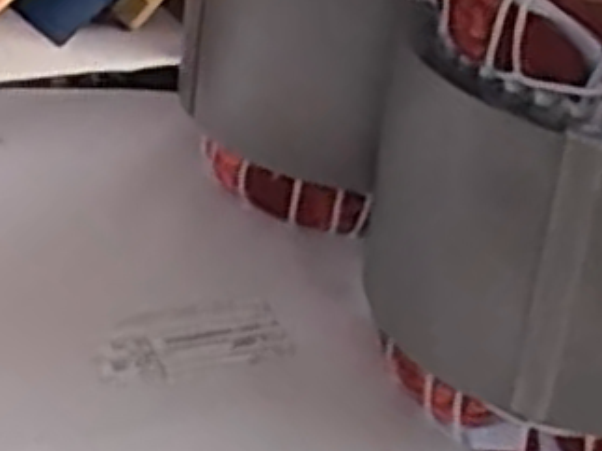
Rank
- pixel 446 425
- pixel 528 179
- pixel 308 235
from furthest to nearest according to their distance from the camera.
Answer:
pixel 308 235, pixel 446 425, pixel 528 179

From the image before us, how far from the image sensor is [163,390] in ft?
1.51

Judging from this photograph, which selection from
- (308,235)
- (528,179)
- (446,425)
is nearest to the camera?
(528,179)

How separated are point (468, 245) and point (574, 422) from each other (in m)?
0.08

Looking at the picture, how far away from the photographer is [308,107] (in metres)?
0.52

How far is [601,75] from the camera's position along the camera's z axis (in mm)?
370

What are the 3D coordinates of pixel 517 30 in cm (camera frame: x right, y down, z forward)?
(6.4, -5.8, 37.9)

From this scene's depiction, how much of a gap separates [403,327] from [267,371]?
0.218 ft

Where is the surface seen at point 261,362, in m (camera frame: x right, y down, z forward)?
(-0.014, 0.050, 0.477)

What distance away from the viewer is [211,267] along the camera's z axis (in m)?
0.53

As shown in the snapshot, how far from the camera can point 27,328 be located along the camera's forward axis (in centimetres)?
48.2

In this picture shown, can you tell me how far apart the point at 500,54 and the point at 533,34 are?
0.02m

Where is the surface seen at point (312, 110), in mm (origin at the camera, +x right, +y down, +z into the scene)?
(5, -47, 525)

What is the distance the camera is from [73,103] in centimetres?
61.0

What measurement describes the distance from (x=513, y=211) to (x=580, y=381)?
2.94 inches

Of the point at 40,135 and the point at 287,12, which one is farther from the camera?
the point at 40,135

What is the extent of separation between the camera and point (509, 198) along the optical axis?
36.2cm

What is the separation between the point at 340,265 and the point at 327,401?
9.7cm

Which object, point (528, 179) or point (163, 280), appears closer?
point (528, 179)

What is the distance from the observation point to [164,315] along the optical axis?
19.37 inches

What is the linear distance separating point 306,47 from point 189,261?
101mm

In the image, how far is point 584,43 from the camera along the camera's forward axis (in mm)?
366

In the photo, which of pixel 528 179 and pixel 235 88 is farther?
pixel 235 88
